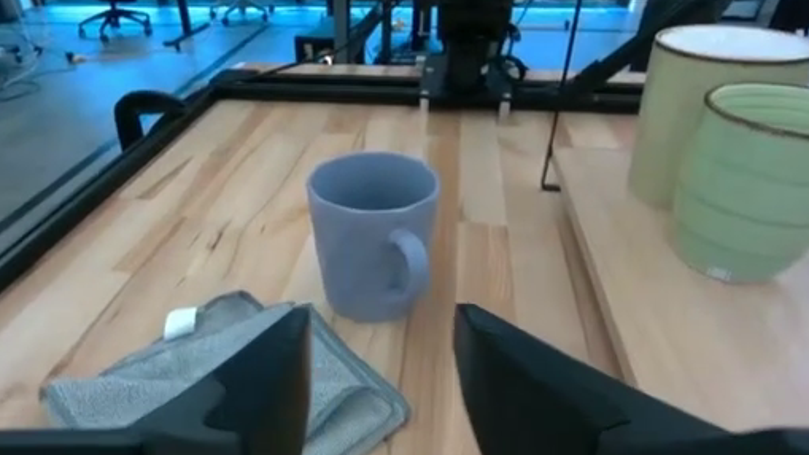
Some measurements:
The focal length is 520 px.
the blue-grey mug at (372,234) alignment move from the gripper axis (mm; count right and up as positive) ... [14, -51]
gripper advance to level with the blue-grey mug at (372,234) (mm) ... 205
